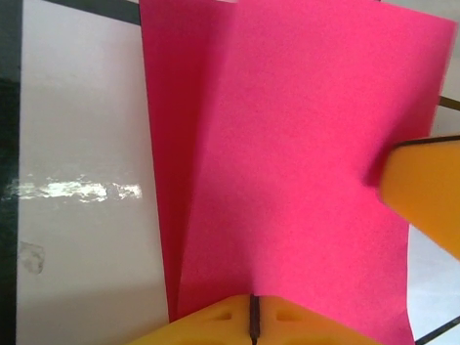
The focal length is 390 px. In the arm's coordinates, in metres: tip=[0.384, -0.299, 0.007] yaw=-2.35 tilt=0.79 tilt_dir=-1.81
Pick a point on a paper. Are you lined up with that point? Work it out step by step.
Paper: pixel (320, 76)
Going straight down, the gripper lands at: (246, 311)
Gap right in the picture ~ 0.022 m
Gap up in the picture ~ 0.059 m
Picture right, in the arm's axes = (cos(yaw), sin(yaw)) = (cos(-2.35), sin(-2.35)) = (-0.703, -0.711)
Picture up, in the arm's axes = (-sin(yaw), cos(yaw)) = (0.711, -0.703)
Move = gap right * picture right + gap up * picture up = 0.022 * (-0.703, -0.711) + 0.059 * (0.711, -0.703) = (0.026, -0.057) m
New position = tip + move = (0.384, -0.299) + (0.026, -0.057) = (0.410, -0.356) m
Distance to move = sqrt(0.026**2 + (-0.057)**2) = 0.063 m
Lined up (within 0.02 m)? 0.063 >= 0.02, so no
